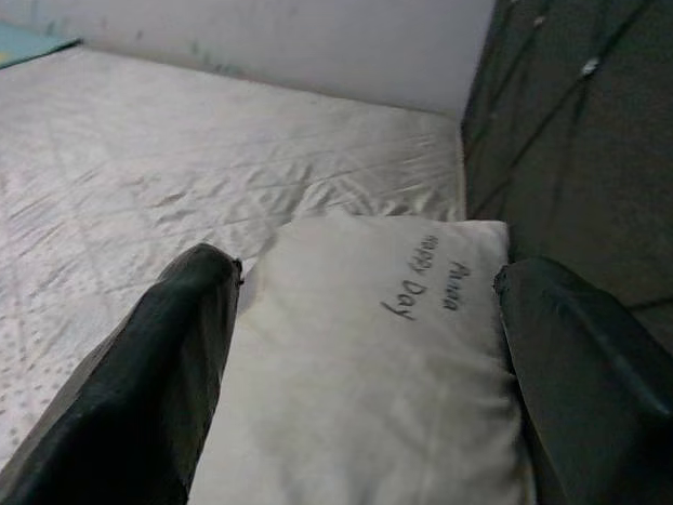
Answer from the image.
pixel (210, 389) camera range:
84 millimeters.
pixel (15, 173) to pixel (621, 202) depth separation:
498 millimeters.
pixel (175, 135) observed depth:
1007 millimeters.
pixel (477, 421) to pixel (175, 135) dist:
907 millimeters.
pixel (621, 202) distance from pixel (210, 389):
333 millimeters.
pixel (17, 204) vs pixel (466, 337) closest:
Pixel (466, 337).
